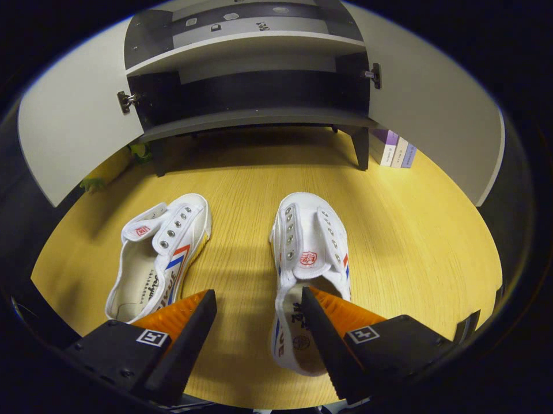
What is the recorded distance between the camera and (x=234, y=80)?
45.2 centimetres

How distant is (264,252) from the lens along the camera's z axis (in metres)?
0.234

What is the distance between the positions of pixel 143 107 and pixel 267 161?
33.7cm

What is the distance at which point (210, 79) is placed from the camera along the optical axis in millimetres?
441

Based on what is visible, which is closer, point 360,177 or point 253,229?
point 253,229

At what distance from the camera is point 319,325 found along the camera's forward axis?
92mm

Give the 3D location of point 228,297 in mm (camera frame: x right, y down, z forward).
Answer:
(-53, 120, 185)

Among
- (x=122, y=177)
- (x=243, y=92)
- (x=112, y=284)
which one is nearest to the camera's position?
(x=112, y=284)

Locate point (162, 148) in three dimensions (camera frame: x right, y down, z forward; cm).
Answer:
(-26.2, -16.0, 35.2)

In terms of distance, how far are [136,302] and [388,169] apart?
1.795 feet

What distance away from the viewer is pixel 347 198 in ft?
1.008

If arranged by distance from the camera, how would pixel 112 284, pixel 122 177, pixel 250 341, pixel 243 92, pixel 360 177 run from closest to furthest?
1. pixel 250 341
2. pixel 112 284
3. pixel 360 177
4. pixel 122 177
5. pixel 243 92

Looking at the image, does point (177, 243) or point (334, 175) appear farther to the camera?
point (334, 175)

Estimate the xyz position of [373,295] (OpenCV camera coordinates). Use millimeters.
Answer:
(122, 119, 176)

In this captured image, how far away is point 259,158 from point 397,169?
349 mm

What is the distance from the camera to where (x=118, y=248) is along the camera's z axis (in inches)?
8.74

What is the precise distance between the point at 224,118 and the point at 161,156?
199 millimetres

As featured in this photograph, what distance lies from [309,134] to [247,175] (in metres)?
0.295

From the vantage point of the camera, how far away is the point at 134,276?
14.7 cm

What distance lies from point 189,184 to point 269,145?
247 mm

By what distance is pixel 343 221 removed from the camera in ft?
0.881

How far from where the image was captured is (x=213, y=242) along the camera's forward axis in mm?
247

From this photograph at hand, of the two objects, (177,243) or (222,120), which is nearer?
(177,243)
